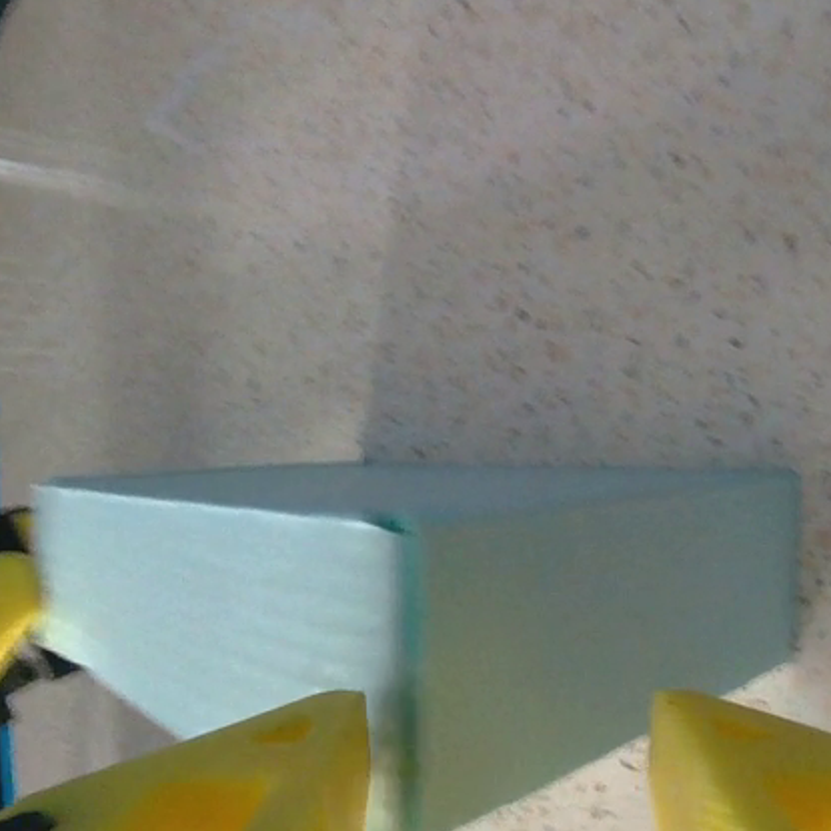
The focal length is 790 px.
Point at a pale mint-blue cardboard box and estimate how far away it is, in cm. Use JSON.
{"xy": [509, 609], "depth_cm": 10.2}
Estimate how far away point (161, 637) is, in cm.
14.1
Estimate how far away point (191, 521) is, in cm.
13.2
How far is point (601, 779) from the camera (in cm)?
19.9
